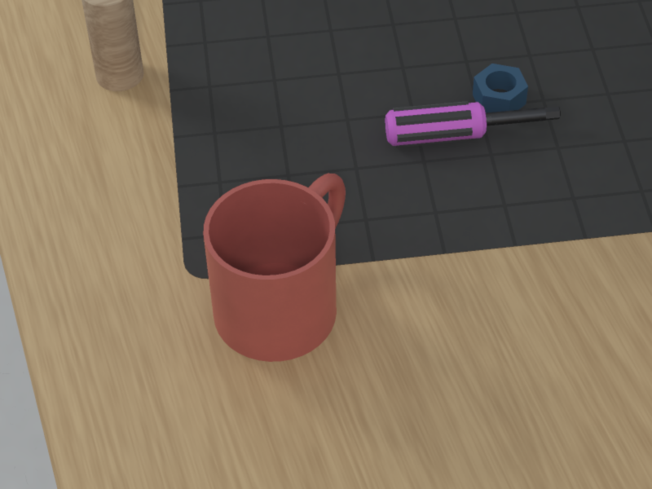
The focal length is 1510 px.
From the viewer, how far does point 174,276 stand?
0.937 metres

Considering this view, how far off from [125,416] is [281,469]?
0.098 m

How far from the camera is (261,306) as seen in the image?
2.797ft

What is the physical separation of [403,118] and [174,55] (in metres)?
0.183

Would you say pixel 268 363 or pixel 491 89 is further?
pixel 491 89

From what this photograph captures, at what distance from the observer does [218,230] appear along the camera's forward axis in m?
0.883

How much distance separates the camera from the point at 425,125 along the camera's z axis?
0.987 metres

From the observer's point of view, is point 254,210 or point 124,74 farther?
point 124,74

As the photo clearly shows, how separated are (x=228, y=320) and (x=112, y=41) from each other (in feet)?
0.773

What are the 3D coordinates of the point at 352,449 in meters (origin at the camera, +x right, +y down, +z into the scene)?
(0.015, 0.116, 0.854)

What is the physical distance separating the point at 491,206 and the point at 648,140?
0.122 metres

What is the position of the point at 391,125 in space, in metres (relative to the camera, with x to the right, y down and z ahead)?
(0.043, -0.077, 0.986)

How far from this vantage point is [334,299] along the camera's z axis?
0.894m

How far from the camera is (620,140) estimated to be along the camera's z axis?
1004 mm

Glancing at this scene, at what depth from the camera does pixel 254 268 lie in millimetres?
934

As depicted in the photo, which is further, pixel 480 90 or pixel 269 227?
pixel 480 90

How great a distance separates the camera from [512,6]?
3.580 feet
